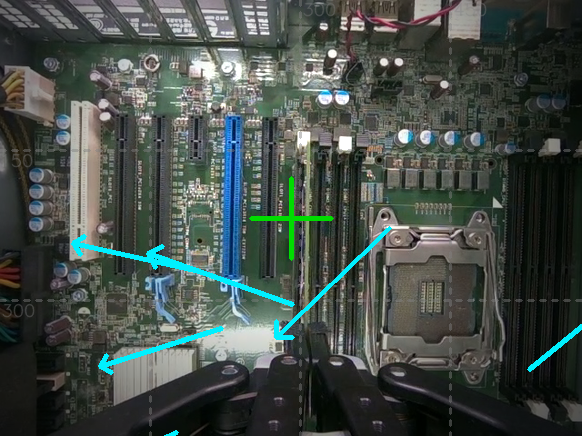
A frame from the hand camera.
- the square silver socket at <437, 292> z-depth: 207 millimetres
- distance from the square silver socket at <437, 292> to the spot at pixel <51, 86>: 250 millimetres
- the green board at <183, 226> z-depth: 207 millimetres
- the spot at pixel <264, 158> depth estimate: 203 millimetres
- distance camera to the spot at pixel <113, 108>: 198 millimetres
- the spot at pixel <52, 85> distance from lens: 200 millimetres
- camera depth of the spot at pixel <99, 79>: 193 millimetres
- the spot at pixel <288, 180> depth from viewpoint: 207 millimetres
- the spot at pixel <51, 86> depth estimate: 199 millimetres
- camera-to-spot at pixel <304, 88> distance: 206 millimetres
